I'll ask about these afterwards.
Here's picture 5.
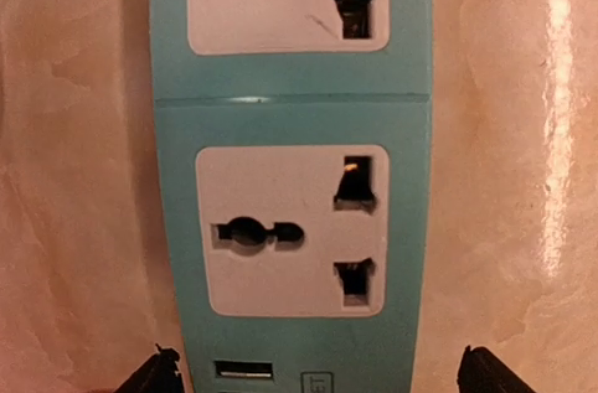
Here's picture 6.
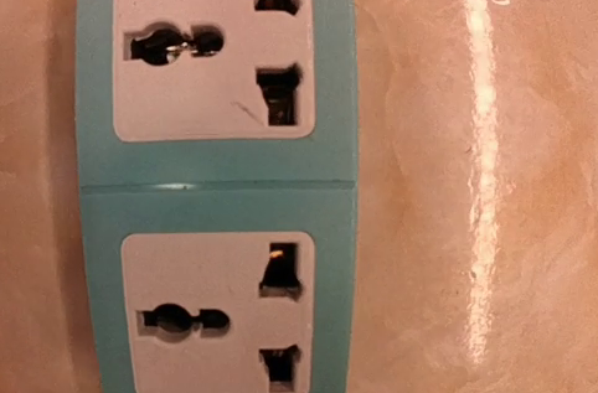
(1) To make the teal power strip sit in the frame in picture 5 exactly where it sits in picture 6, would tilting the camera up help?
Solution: yes
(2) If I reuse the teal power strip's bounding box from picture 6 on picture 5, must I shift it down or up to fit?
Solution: up
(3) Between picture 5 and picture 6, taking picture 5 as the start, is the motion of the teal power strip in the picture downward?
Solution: yes
